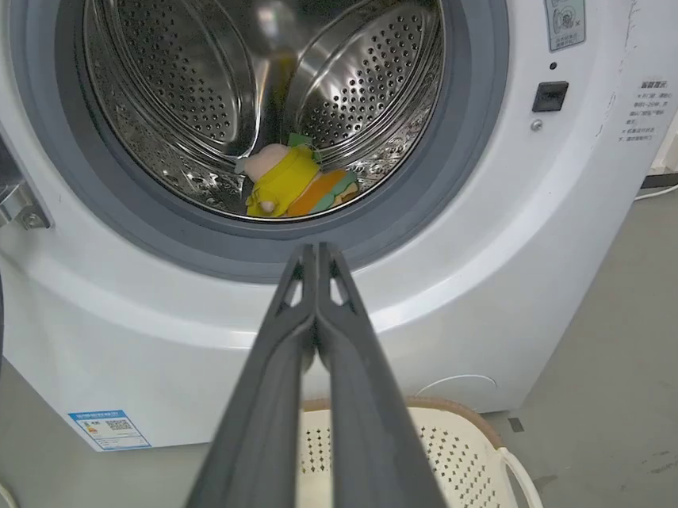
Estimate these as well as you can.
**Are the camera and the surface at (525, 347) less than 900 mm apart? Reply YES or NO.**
YES

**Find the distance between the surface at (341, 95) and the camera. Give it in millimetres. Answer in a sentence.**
The distance from the camera to the surface at (341, 95) is 651 mm.

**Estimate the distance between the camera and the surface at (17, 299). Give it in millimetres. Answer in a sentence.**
The distance from the camera to the surface at (17, 299) comes out to 331 mm.

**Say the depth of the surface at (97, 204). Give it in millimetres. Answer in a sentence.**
The camera is separated from the surface at (97, 204) by 299 mm.

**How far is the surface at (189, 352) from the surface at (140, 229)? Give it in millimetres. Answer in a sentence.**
The distance of the surface at (189, 352) from the surface at (140, 229) is about 151 mm.

